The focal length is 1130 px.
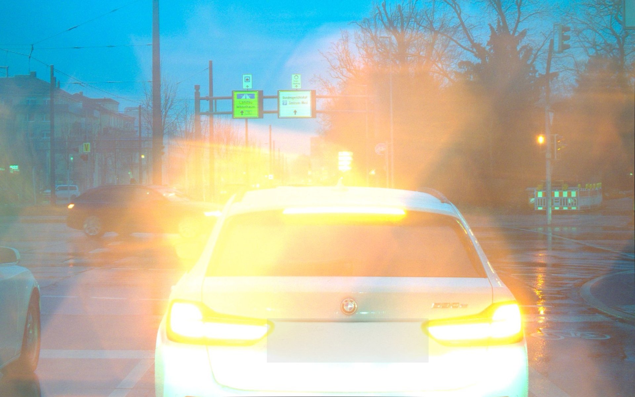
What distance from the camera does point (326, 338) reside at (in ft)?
16.0

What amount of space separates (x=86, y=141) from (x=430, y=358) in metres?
45.1

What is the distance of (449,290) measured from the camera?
495 cm

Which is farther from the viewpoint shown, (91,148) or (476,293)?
(91,148)

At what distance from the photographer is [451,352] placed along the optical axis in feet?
16.1

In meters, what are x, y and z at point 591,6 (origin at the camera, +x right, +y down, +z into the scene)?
(4.01, -2.72, 16.49)

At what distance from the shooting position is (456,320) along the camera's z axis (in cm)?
490

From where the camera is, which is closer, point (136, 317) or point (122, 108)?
point (136, 317)

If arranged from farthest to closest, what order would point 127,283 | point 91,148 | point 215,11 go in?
1. point 215,11
2. point 91,148
3. point 127,283

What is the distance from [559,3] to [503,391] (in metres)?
12.5

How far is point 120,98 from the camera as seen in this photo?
4882 centimetres

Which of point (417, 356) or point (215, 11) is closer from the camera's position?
point (417, 356)

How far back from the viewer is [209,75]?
68891 mm

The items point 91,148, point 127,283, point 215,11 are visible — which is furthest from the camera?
point 215,11

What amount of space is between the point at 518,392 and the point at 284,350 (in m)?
1.03

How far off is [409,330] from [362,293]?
26cm

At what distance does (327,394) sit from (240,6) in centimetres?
6502

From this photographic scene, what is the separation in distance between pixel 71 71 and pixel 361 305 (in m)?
45.2

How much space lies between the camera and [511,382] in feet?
16.2

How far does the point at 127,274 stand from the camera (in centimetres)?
494

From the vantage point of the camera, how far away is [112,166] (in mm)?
48922

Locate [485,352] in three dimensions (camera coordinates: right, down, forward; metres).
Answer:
(0.74, 0.68, 4.93)

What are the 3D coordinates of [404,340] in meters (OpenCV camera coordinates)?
(0.39, 0.63, 4.90)
